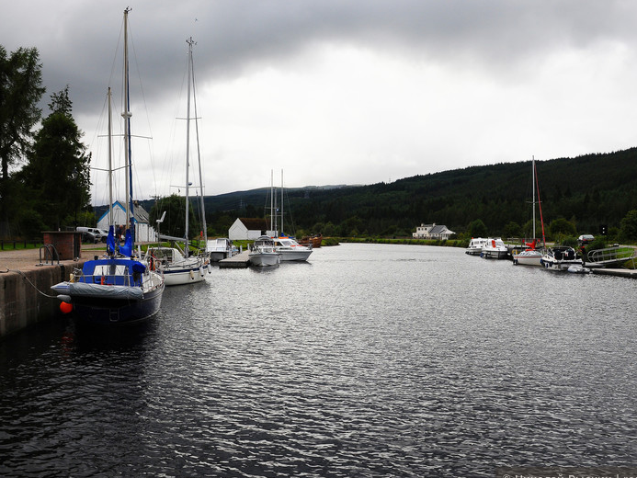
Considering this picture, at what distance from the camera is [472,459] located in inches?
405

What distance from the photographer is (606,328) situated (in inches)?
905

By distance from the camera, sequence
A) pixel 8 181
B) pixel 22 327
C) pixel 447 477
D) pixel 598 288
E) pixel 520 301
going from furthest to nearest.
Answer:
1. pixel 8 181
2. pixel 598 288
3. pixel 520 301
4. pixel 22 327
5. pixel 447 477

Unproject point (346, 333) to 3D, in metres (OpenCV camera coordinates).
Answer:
(1.23, 4.05, 22.35)

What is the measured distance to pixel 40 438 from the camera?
11087 millimetres

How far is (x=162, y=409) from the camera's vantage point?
12992 mm

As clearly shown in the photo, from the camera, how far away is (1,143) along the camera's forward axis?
45.5 metres

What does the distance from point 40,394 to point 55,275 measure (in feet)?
41.4

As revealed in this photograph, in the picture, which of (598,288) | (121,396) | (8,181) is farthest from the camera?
(8,181)

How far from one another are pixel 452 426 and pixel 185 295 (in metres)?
25.4

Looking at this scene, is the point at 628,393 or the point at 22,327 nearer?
the point at 628,393

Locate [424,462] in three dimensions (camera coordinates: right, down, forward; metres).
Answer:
(2.08, 4.40, 10.16)

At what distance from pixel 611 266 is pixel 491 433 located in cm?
5017

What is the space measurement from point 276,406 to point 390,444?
3373 millimetres

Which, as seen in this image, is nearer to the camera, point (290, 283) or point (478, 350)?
point (478, 350)

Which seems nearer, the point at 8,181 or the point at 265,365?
the point at 265,365

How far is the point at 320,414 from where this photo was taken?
12.6 m

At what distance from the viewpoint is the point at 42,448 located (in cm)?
1069

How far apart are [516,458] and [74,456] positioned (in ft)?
28.6

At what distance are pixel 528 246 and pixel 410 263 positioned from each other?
1965 cm

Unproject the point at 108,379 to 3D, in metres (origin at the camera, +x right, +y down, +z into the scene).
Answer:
(-6.06, 4.06, 15.37)

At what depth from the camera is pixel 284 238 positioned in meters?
75.5

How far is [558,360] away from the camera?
17.6 metres
